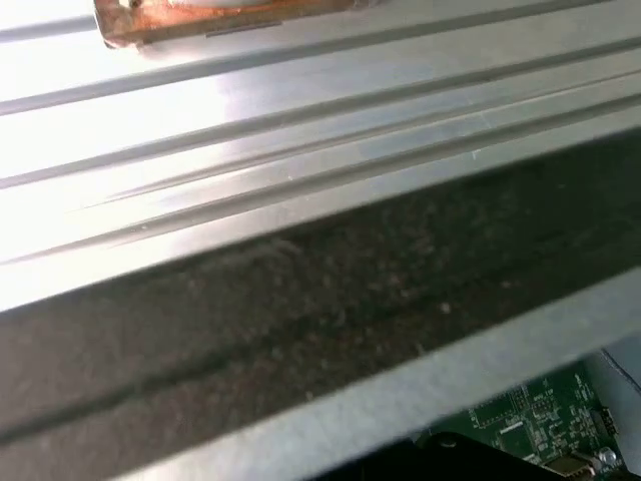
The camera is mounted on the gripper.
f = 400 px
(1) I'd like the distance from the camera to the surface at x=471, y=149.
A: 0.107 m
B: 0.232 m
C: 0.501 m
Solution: B
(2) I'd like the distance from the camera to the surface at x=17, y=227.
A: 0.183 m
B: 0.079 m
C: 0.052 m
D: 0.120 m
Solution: A
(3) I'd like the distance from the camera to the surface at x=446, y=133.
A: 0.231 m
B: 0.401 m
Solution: A
